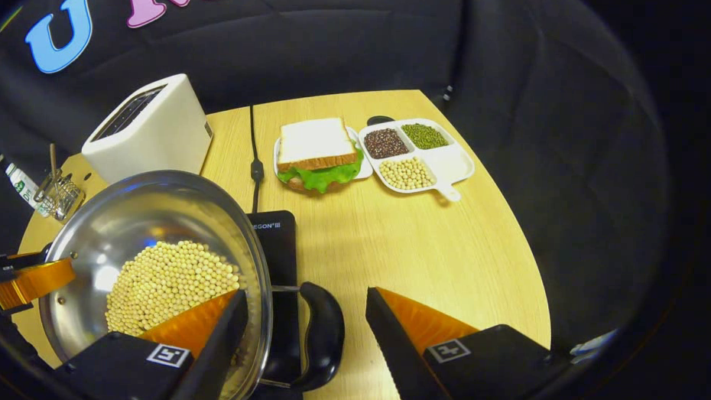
* **closer to viewer the spot at pixel <289, 25> vs the spot at pixel <276, 147>:** the spot at pixel <276, 147>
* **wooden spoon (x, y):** not in this picture
* **can see the sandwich:** Y
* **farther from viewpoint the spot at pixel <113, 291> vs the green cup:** no green cup in this image
